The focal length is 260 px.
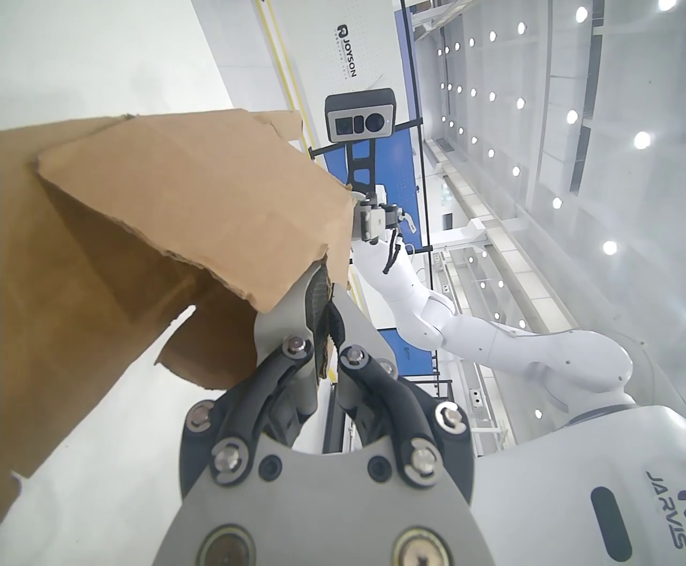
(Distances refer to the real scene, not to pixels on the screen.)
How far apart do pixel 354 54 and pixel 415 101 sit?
0.70m

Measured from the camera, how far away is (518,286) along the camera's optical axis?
529.4cm

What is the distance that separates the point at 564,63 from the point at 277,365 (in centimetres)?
657.3

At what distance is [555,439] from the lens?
1.052 feet

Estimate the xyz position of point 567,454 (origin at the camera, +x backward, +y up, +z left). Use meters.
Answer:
(-0.291, -0.207, -0.297)

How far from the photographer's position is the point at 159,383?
260mm

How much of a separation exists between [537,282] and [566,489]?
6375 mm

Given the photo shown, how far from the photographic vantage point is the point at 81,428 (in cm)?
18.5

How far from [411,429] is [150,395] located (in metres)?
0.28

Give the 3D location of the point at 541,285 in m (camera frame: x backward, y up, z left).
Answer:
(-5.087, 0.050, -4.392)

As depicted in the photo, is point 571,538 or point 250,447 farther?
point 571,538

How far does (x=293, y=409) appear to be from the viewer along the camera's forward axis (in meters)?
0.09

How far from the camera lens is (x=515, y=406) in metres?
4.72

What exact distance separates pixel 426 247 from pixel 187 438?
142.26 inches

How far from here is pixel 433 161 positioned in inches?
275.93

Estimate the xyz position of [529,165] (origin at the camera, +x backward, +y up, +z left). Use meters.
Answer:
(-5.074, 2.536, -4.187)

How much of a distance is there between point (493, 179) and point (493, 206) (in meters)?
0.67

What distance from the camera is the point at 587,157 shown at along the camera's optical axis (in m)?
3.87

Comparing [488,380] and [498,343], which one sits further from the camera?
[488,380]

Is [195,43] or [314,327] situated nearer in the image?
[314,327]

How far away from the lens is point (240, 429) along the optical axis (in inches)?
2.56

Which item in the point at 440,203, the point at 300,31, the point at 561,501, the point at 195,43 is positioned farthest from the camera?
the point at 440,203

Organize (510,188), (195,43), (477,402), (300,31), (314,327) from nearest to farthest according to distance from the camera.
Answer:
1. (314,327)
2. (195,43)
3. (300,31)
4. (477,402)
5. (510,188)
